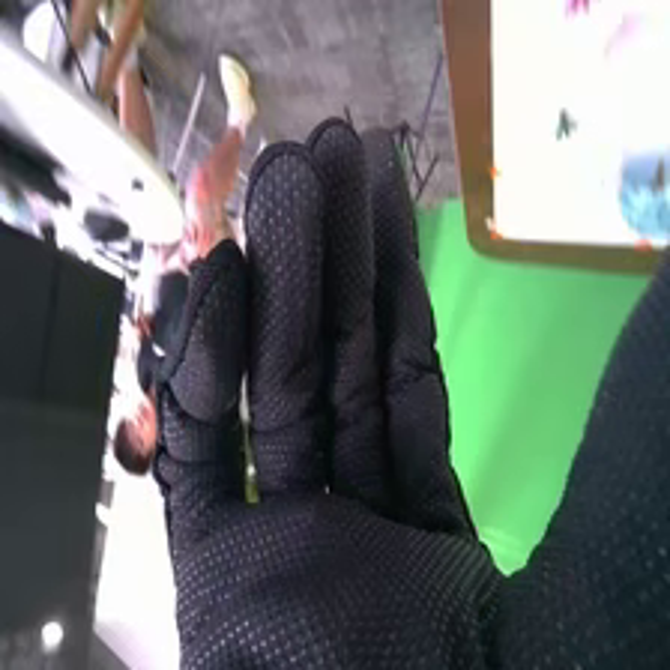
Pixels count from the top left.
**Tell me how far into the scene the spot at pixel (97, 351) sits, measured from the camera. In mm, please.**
~607 millimetres

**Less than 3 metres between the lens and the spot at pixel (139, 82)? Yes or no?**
yes

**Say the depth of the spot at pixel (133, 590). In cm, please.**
~305.6 centimetres

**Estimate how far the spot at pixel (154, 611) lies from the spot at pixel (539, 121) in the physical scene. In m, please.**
~3.540 metres

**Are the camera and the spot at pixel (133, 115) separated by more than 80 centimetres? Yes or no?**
yes

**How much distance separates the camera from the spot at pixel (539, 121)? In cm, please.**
~26.0 centimetres

